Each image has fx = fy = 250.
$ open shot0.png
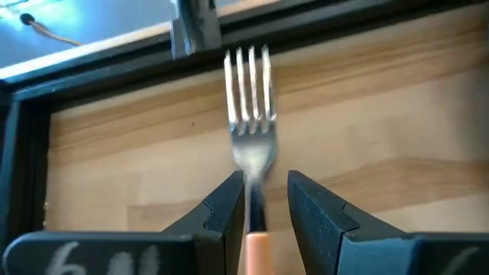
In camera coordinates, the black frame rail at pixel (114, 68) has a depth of 141 millimeters.
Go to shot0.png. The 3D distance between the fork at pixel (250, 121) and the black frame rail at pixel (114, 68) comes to 85 millimeters.
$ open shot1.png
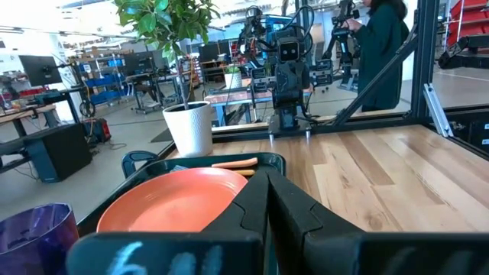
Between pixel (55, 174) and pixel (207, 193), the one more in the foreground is pixel (207, 193).
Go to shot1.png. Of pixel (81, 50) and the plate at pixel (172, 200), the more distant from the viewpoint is pixel (81, 50).
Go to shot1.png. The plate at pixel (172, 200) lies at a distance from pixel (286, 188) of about 444 millimeters.
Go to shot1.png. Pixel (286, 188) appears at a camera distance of 86 millimeters.
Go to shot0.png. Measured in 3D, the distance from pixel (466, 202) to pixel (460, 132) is 33 millimeters.
